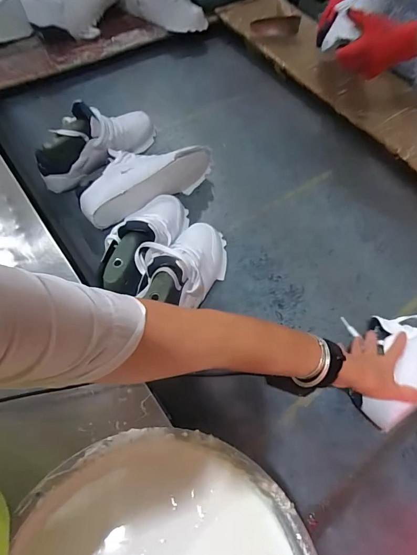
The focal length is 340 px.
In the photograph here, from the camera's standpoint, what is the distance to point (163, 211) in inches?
24.93

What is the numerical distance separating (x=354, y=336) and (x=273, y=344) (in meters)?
0.31

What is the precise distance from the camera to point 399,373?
0.49 metres

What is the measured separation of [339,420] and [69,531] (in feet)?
1.29

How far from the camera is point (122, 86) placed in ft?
2.71

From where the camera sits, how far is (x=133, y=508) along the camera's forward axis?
369 millimetres

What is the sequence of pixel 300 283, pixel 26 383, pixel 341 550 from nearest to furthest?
pixel 26 383 < pixel 341 550 < pixel 300 283

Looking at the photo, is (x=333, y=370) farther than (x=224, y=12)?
No

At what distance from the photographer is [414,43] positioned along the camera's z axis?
25.62 inches

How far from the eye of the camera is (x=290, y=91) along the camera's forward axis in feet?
3.02

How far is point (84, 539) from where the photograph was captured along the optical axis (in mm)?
352

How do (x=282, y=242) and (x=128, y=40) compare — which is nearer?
(x=282, y=242)

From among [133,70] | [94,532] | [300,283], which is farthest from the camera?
[133,70]

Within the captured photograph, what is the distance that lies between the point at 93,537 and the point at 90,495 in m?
0.04

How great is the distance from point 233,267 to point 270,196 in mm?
198

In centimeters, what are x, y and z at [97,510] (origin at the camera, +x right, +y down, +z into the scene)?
(-11.8, 24.9, 36.3)

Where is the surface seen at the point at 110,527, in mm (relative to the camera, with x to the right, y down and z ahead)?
(-104, 265, 359)

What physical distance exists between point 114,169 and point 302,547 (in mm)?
628

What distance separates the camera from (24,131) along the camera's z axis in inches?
29.30

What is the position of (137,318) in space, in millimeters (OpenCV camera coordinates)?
(-57, 33, 277)

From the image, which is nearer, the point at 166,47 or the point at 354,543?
the point at 354,543

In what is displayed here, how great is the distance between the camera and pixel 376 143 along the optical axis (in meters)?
0.82

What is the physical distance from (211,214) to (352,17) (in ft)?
1.58
